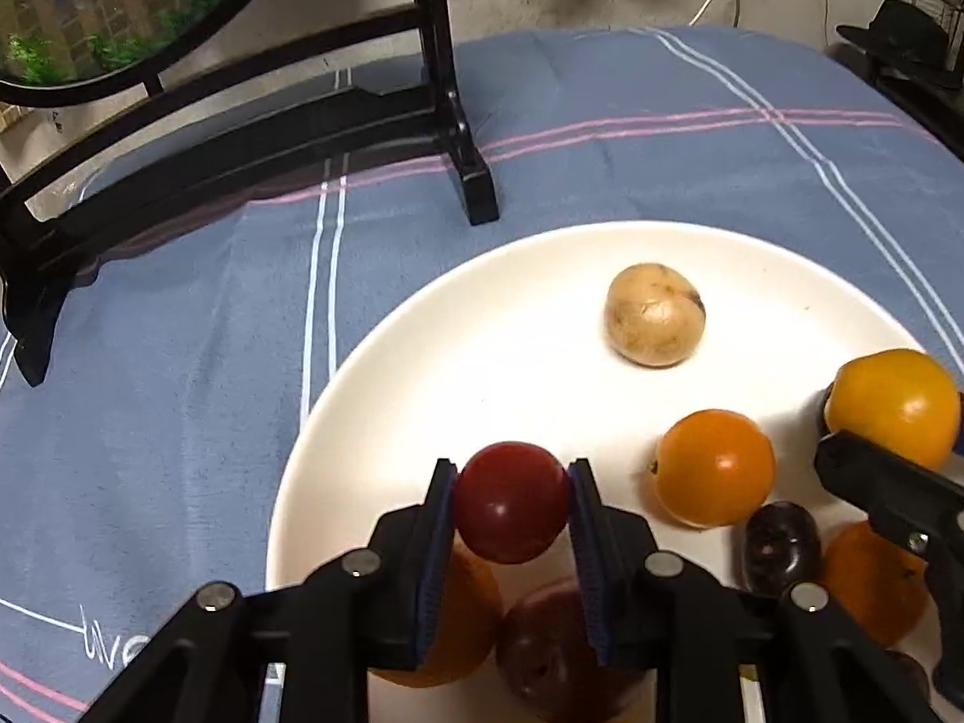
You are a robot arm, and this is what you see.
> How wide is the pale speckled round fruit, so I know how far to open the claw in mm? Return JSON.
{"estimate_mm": 39}
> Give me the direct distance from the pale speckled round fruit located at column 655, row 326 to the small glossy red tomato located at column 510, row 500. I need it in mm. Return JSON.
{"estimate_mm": 94}
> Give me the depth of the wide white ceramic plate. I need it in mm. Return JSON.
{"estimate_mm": 190}
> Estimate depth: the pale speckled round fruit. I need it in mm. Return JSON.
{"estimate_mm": 171}
